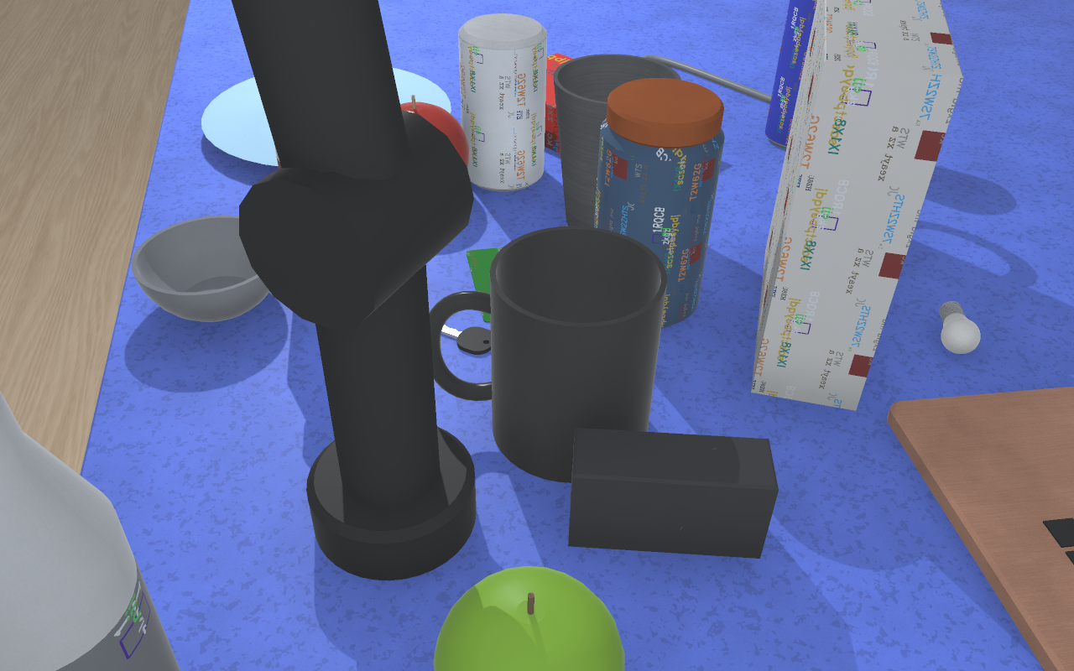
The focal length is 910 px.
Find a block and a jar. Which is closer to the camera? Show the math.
Block: at (671, 492), depth ~ 41.9 cm
Jar: at (662, 178), depth ~ 51.4 cm
Comparison: 41.9 < 51.4
Closer: block
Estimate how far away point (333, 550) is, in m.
0.426
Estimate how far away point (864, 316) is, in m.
0.490
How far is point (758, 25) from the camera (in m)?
1.035
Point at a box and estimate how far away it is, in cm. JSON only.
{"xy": [851, 192], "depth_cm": 45.0}
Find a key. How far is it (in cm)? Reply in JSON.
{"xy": [471, 339], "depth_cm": 57.2}
